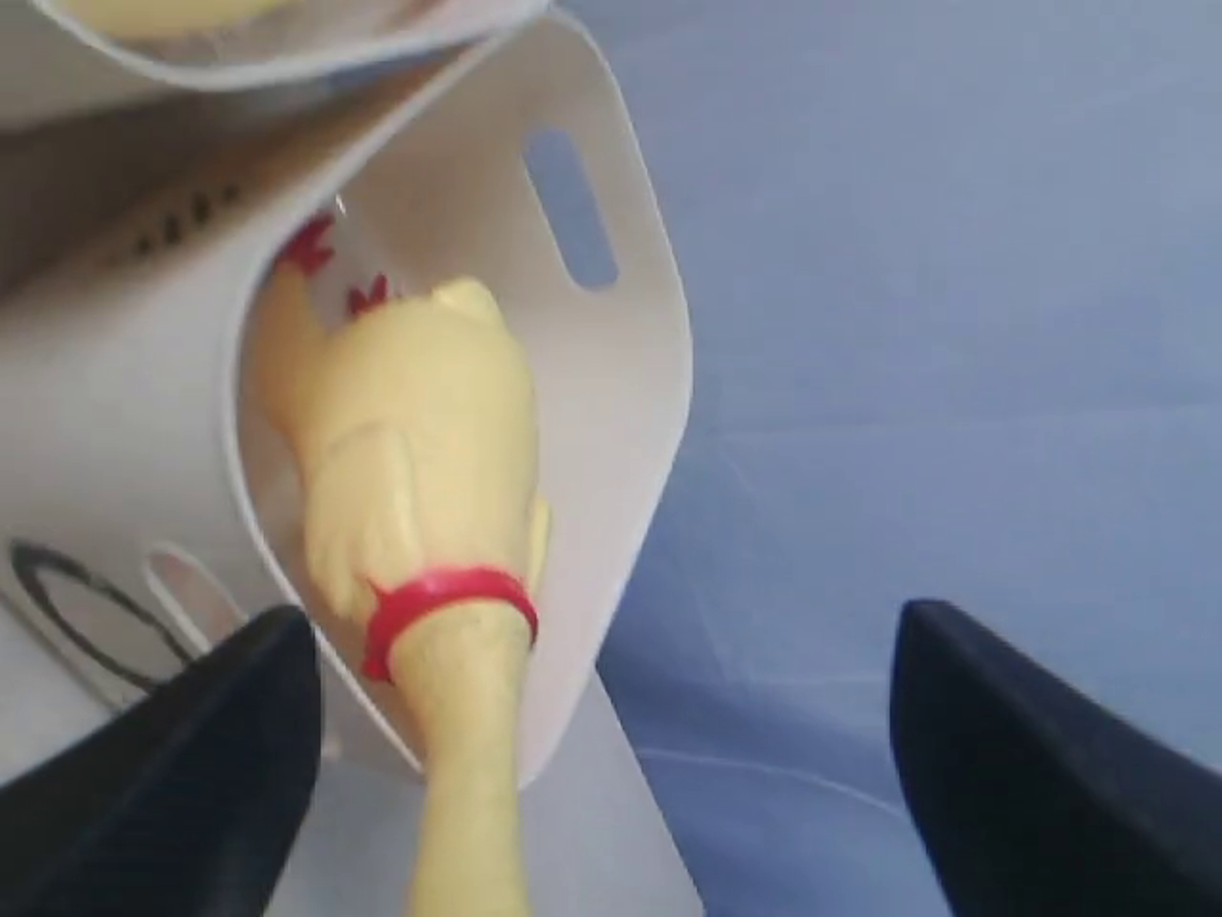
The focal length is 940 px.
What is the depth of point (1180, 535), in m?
0.553
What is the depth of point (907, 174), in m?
0.515
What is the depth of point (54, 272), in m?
0.286
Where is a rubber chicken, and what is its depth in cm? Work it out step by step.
Pixel: (401, 409)
Edge pixels: (324, 597), (547, 530)
Apparent size = sqrt((547 - 324)^2 + (597 - 530)^2) = 233 px
Real size: about 7.1 cm
Depth = focal length * real size / apparent size = 940 * 7.1 / 233 = 28.6 cm
